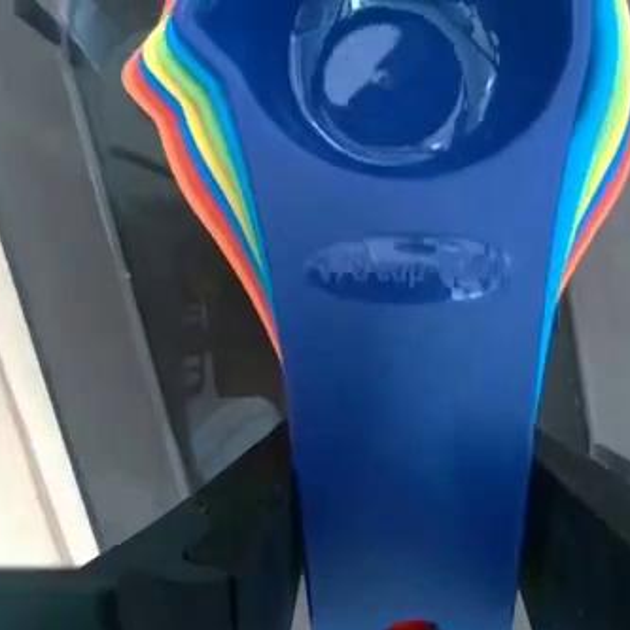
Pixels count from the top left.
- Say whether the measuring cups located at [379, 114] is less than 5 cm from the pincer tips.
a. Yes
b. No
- b.
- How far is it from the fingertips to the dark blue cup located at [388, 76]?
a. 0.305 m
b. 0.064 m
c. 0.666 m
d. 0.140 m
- b.
